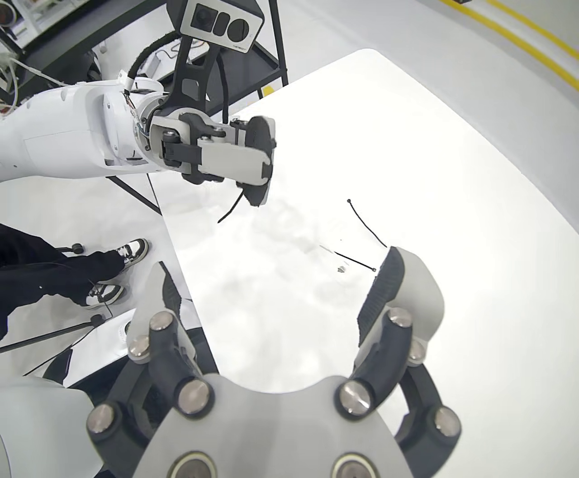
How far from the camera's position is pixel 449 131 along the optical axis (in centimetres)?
40.2

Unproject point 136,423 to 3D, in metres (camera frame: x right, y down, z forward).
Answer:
(-0.046, 0.058, 0.063)

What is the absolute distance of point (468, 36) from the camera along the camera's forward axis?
1.326 metres

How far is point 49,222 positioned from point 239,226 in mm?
1603

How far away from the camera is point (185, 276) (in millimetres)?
390

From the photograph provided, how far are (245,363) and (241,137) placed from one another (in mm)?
307

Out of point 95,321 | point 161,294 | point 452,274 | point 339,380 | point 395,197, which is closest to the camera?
point 339,380

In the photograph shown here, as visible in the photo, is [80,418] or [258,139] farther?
[80,418]

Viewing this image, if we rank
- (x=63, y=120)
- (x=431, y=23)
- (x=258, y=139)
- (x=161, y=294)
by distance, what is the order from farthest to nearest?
(x=431, y=23) > (x=63, y=120) > (x=258, y=139) > (x=161, y=294)

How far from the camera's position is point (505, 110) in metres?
1.093

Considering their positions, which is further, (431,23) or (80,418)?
(431,23)

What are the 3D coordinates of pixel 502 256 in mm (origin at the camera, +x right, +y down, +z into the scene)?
(325, 32, 308)

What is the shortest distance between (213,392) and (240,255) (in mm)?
331

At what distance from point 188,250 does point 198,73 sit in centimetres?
29.1

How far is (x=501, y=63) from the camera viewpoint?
1202mm

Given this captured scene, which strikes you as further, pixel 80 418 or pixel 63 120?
pixel 80 418

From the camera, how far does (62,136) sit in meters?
0.242

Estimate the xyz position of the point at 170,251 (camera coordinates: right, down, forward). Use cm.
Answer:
(-54.4, 8.0, 102.6)

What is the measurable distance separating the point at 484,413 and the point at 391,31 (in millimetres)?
2139

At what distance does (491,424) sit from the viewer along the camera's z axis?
243mm

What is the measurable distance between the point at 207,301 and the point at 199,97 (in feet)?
0.973

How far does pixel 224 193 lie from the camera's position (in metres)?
0.436

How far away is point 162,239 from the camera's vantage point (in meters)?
1.065
